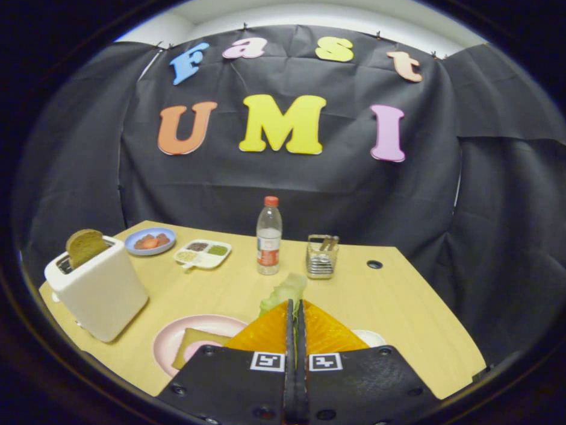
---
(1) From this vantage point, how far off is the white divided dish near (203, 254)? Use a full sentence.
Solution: Relative to the camera, the white divided dish near (203, 254) sits at a depth of 57.2 centimeters.
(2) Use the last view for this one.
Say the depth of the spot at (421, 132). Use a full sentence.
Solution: The z-distance from the camera to the spot at (421, 132) is 68.2 centimeters.
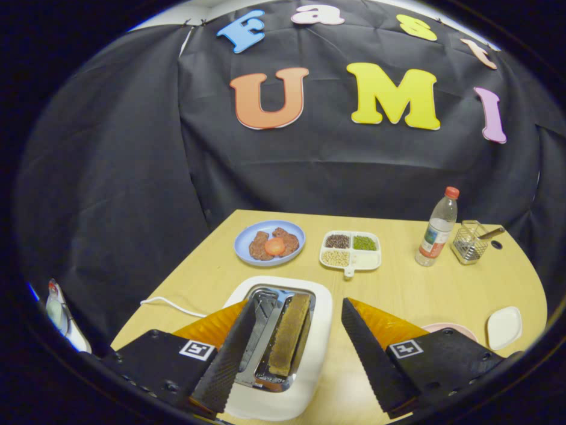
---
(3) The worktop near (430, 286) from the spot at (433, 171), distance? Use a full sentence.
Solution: The segment joining the worktop near (430, 286) and the spot at (433, 171) has a length of 53.9 centimeters.
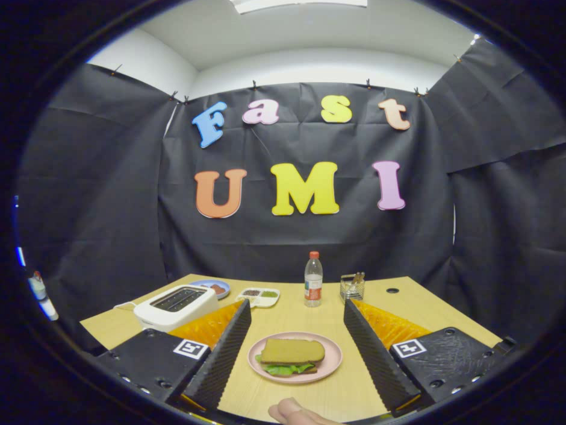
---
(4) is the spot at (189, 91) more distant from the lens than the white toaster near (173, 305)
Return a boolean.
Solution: true
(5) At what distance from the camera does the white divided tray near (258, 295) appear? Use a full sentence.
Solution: The scene depth at the white divided tray near (258, 295) is 69.9 centimeters.
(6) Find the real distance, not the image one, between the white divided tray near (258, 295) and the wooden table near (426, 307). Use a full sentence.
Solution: The white divided tray near (258, 295) and the wooden table near (426, 307) are 63.8 centimeters apart.
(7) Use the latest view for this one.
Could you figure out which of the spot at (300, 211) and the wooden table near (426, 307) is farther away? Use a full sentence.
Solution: Of the spot at (300, 211) and the wooden table near (426, 307), the more distant from the viewpoint is the spot at (300, 211).
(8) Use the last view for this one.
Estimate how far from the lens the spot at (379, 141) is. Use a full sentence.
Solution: The spot at (379, 141) sits 98.1 centimeters from the camera.
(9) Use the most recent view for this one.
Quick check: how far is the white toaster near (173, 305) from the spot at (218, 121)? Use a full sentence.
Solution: Between the white toaster near (173, 305) and the spot at (218, 121), the distance is 124.1 centimeters.
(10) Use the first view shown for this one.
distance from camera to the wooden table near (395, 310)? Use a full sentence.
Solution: Looking through the camera, the wooden table near (395, 310) is about 34.7 centimeters away.
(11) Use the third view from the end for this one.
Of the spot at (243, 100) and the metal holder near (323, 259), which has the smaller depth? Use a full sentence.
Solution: When the spot at (243, 100) and the metal holder near (323, 259) are compared by distance to the camera, the closer is the metal holder near (323, 259).
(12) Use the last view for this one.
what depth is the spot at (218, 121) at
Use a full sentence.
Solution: The spot at (218, 121) lies at roughly 112.0 centimeters from the camera.
